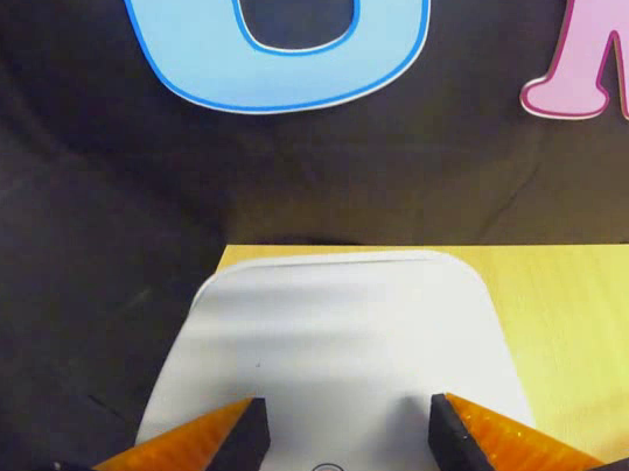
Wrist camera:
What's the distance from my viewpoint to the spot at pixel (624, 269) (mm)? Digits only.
527
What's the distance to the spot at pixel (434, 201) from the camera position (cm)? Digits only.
52.0
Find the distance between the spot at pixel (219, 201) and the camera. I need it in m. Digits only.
0.553
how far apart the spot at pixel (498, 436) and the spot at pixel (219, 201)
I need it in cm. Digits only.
51.7
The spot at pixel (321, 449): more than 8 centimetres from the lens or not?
yes
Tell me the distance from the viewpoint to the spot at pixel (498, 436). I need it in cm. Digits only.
9.9
